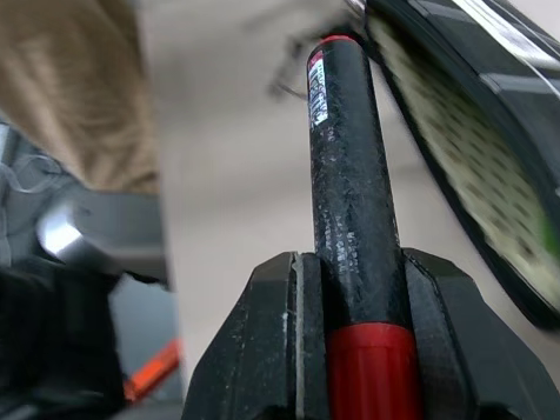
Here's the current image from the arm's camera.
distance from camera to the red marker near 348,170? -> roughly 0.104 m
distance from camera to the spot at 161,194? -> roughly 0.272 m
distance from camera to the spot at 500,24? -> roughly 0.158 m
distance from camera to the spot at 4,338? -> roughly 0.301 m
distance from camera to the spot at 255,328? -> roughly 0.068 m
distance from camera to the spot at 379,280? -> roughly 0.083 m
